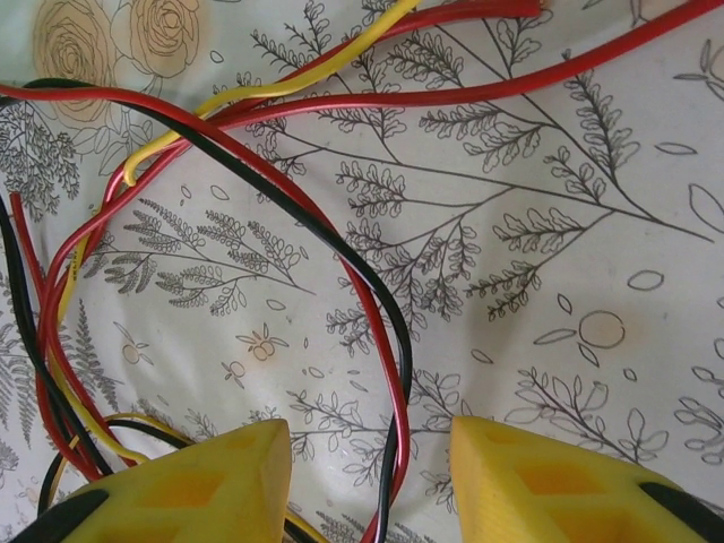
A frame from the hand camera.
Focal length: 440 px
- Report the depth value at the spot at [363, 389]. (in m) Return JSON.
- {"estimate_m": 0.127}
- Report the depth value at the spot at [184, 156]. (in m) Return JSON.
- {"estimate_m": 0.132}
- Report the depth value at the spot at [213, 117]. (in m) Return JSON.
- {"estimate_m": 0.121}
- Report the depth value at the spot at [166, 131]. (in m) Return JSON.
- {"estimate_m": 0.132}
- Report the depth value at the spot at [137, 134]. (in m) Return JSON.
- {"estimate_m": 0.138}
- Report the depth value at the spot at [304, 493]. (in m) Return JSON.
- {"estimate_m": 0.148}
